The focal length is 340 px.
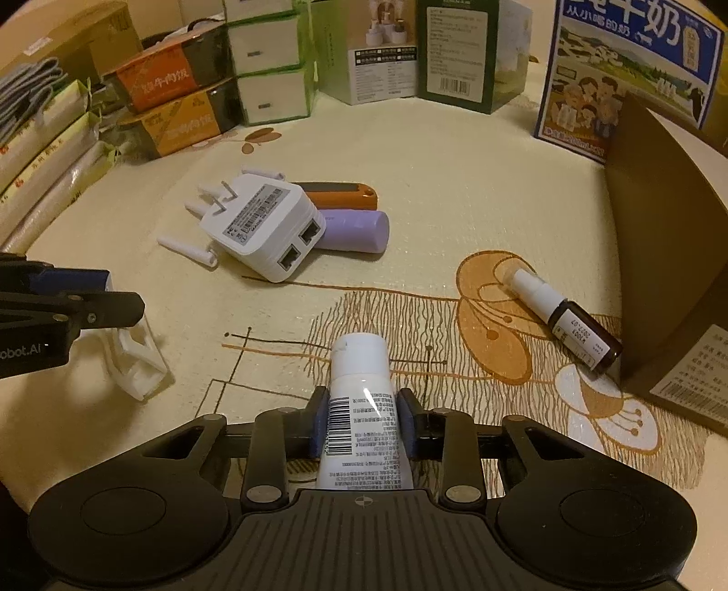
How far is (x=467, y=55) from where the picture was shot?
1.221ft

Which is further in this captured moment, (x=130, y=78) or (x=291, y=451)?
(x=130, y=78)

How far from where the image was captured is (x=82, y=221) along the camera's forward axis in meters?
0.322

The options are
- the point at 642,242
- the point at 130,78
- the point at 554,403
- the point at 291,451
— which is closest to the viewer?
the point at 291,451

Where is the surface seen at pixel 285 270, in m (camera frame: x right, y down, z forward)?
(-0.049, -0.028, 0.210)

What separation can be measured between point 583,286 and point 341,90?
18.00 inches

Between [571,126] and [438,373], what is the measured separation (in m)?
0.393

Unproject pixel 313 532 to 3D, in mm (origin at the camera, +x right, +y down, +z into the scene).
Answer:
(-8, 36, 48)

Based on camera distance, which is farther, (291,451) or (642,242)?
(642,242)

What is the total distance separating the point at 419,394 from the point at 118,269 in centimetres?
27.6

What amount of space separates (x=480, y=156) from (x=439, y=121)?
112 mm

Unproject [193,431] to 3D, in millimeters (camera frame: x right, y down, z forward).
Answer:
(-46, 32, 80)

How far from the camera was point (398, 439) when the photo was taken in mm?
113

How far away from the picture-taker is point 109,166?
42.7 centimetres

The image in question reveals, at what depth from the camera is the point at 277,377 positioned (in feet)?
0.585

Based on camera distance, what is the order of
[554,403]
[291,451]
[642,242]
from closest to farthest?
[291,451], [554,403], [642,242]

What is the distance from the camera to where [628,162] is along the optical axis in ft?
0.772

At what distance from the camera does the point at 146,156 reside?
1.355 feet

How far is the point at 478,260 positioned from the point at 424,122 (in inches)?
10.83

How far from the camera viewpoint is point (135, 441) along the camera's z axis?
0.153m

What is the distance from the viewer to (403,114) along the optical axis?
1.373 feet

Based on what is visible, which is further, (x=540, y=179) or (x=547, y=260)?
(x=540, y=179)

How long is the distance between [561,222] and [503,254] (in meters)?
0.086
